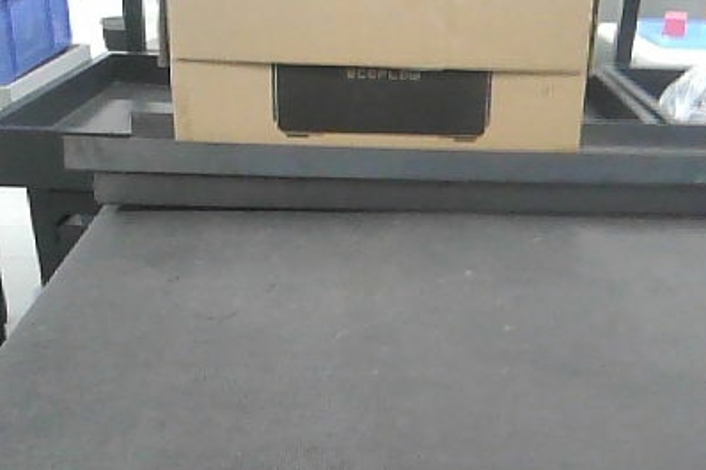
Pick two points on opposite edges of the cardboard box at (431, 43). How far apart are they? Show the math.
Physical size ~ 45.5 cm
Edges: (168, 37), (588, 48)
Size in the image = sqrt((588 - 168)**2 + (48 - 37)**2) = 420 px
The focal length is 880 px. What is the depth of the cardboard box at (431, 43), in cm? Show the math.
Depth = focal length * physical size / size in the image = 880 * 45.5 / 420 = 95.3 cm
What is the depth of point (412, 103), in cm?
99.4
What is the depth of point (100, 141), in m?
0.96
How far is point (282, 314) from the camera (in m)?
0.79
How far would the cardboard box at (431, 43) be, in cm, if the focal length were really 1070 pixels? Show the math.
Depth = focal length * physical size / size in the image = 1070 * 45.5 / 420 = 115.9 cm
